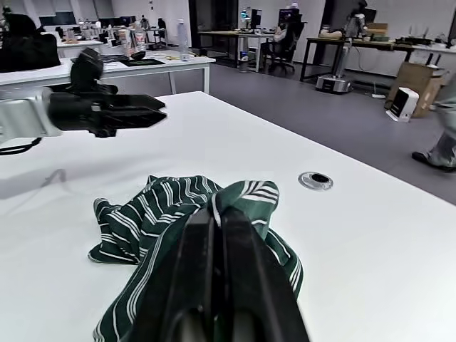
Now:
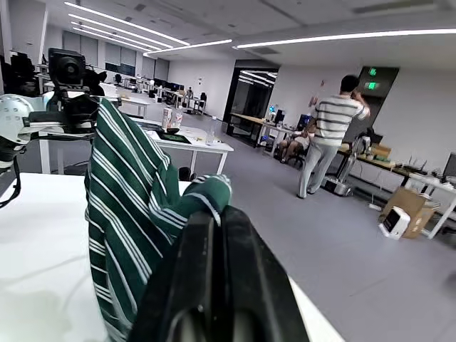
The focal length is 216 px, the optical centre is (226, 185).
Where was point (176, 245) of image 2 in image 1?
on the gripper
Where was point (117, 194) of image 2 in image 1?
moved
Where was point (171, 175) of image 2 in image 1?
moved
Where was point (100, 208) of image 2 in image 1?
moved
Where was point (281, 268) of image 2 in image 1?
on the gripper
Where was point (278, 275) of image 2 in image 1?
on the gripper
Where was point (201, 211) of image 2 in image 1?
on the gripper
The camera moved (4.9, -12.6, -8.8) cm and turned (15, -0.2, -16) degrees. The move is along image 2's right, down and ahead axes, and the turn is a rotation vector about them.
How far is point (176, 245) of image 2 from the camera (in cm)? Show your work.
Match in image 1: it moves with the camera, so can't triangulate
Depth by eye ≈ 6.8 cm
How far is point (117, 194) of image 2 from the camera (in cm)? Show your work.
Match in image 1: it moved, so can't triangulate
Depth by eye ≈ 13.6 cm
